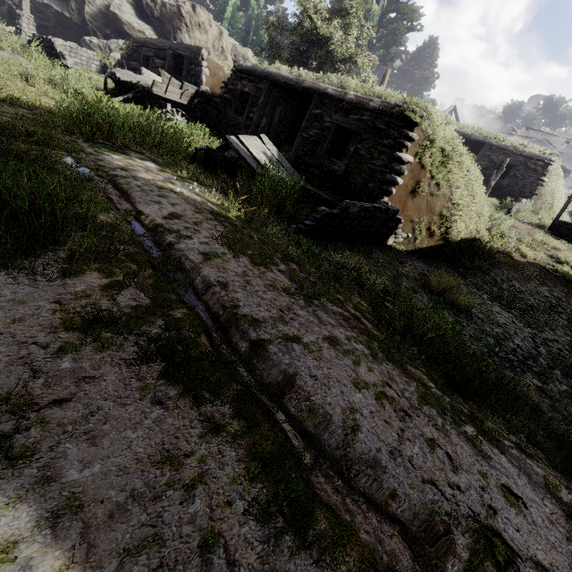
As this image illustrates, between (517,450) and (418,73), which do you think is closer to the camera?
(517,450)

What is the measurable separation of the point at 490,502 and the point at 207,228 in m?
3.81

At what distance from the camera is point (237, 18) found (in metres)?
30.0

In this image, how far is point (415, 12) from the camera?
28500mm

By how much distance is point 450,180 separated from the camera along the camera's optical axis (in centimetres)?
825

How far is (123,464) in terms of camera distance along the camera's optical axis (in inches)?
52.4

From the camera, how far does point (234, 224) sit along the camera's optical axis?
4.01m

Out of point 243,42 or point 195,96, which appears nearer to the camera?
point 195,96

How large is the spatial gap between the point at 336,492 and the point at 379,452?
48 centimetres

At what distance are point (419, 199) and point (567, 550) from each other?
739 centimetres

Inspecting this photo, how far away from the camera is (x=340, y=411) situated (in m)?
2.12

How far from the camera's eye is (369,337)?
304 cm

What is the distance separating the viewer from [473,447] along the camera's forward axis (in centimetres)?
227

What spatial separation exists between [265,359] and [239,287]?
946 mm

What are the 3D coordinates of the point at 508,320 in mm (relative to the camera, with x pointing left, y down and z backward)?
(-4672, 721, -5992)

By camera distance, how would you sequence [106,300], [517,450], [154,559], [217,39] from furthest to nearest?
[217,39], [517,450], [106,300], [154,559]

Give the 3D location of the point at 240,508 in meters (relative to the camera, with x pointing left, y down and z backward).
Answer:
(0.22, 1.07, -1.37)

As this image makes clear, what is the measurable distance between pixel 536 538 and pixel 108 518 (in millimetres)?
2502

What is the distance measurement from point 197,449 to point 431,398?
2.07 metres

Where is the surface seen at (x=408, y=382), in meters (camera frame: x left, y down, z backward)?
(-1.14, 0.90, -2.64)

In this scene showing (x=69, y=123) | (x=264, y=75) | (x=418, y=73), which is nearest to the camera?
(x=69, y=123)

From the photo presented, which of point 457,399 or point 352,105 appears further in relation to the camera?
point 352,105

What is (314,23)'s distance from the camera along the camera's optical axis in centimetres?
1578
